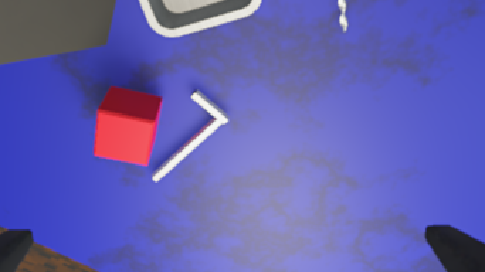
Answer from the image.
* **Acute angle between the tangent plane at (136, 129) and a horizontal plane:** 0°
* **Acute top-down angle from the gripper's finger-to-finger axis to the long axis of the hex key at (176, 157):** 46°
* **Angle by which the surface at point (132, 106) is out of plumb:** 0°
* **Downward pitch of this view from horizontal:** 57°
